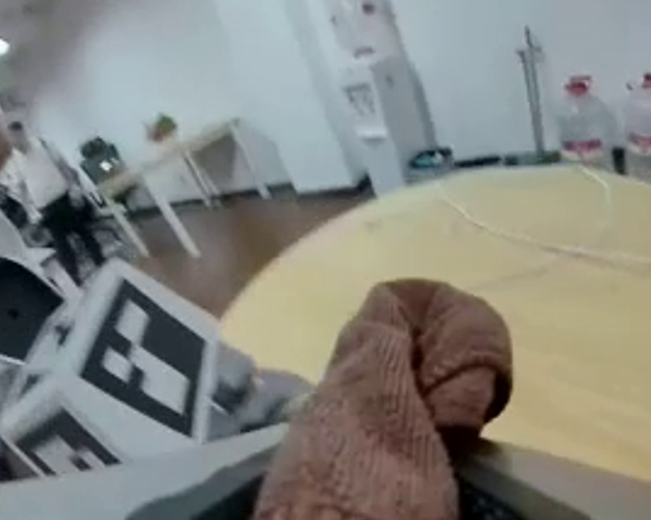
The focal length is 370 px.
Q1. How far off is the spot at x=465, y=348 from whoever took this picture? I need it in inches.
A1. It's roughly 3.7 inches from the lens.

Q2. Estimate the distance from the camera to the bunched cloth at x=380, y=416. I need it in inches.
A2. About 3.1 inches.

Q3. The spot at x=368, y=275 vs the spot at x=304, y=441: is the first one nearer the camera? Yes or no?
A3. No

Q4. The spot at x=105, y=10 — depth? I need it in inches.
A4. Around 105.1 inches.

